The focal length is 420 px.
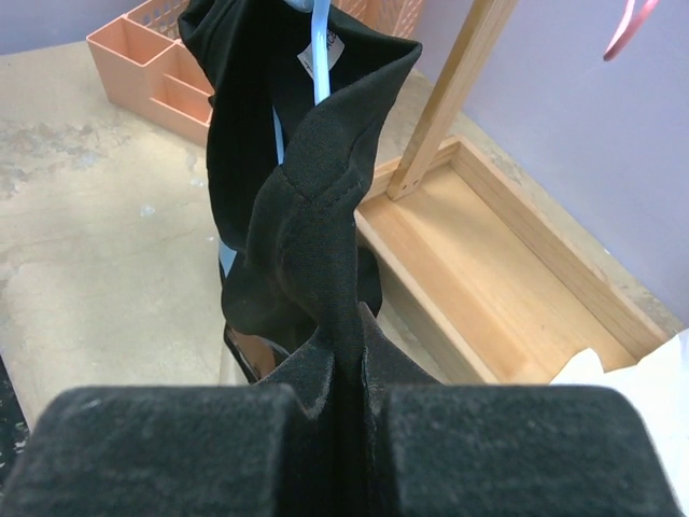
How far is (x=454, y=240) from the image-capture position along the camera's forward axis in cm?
56.2

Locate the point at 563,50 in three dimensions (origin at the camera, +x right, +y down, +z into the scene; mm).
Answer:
(282, -284, 555)

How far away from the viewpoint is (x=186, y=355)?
1.395ft

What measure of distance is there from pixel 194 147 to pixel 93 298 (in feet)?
0.78

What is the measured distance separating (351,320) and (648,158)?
58.4 centimetres

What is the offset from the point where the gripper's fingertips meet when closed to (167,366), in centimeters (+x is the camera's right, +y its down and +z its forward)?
(-18.2, 8.6, 26.7)

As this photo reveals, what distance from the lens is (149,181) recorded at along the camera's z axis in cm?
52.3

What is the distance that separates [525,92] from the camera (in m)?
0.62

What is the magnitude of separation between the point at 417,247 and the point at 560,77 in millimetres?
311

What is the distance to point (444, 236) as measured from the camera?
56.1 centimetres

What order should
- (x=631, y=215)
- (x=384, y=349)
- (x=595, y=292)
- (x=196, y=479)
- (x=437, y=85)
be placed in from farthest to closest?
(x=631, y=215), (x=595, y=292), (x=437, y=85), (x=384, y=349), (x=196, y=479)

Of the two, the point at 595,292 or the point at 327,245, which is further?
the point at 595,292

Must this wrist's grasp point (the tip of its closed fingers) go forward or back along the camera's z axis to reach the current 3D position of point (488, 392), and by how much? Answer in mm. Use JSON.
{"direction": "back", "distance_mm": 116}

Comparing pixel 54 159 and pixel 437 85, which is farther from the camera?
pixel 54 159

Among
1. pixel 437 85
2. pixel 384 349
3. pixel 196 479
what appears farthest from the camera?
pixel 437 85

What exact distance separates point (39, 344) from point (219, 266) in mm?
186

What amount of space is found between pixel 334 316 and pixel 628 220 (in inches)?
24.21

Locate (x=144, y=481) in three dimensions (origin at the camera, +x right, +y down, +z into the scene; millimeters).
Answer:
(-15, 16, 30)

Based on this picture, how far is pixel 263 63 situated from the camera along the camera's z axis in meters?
0.18

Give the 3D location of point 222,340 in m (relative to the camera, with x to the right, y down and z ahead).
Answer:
(-0.135, 0.080, 0.440)

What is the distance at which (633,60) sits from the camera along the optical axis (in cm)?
49.9

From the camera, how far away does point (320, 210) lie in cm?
10.6

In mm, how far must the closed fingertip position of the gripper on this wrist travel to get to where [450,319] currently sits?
372

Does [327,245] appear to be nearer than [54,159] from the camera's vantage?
Yes

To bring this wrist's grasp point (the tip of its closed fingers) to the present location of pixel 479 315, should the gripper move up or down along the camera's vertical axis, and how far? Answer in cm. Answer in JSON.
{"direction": "down", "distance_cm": 4.6}

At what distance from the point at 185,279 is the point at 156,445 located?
0.47 m

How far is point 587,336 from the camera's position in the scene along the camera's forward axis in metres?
0.52
